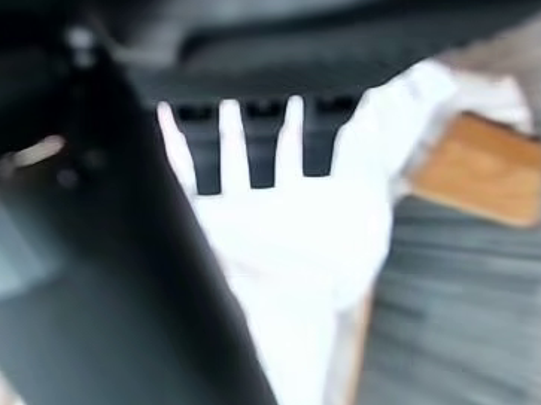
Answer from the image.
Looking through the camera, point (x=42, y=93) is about 56 mm away.
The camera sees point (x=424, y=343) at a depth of 1081 mm.
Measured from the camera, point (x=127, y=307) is 63 mm away.
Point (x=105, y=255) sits 60 mm from the camera.
